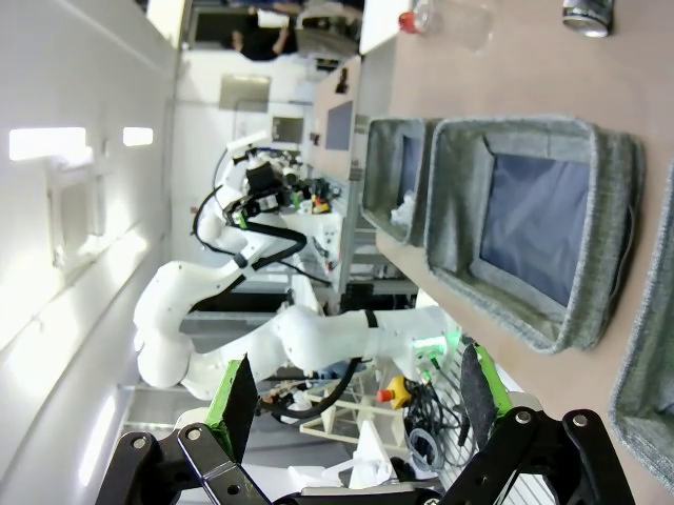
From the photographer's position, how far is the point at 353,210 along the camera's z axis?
6.244ft

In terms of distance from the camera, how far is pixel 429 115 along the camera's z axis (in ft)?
2.354

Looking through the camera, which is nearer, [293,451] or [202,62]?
[293,451]

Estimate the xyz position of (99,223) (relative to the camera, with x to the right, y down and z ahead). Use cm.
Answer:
(-214.6, -35.3, 304.7)

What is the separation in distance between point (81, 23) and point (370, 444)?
3.440m

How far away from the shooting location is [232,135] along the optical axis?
5.532 metres

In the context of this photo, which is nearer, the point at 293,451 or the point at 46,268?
the point at 46,268

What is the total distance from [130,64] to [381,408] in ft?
13.501

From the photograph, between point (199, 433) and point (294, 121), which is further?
point (294, 121)

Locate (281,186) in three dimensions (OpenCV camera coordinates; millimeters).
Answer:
(-102, -142, 712)

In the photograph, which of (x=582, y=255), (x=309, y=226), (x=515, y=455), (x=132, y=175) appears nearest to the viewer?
(x=515, y=455)

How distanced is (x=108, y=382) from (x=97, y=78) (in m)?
2.859

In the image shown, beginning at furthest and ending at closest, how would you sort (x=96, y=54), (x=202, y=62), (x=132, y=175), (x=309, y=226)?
(x=202, y=62) → (x=132, y=175) → (x=96, y=54) → (x=309, y=226)

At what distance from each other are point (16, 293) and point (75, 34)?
199.6cm

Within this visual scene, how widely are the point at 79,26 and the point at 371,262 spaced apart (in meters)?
2.908

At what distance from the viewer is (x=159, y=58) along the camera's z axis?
425.8cm

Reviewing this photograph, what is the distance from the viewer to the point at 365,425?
1.144 meters

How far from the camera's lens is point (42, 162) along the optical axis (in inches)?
79.99

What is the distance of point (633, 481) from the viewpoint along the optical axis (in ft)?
0.799

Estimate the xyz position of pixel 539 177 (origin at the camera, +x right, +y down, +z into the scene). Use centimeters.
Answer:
(24.6, -10.3, 41.6)

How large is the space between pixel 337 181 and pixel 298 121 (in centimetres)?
408.7

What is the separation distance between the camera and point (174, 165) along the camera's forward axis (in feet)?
18.025

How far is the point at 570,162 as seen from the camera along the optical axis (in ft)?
1.189
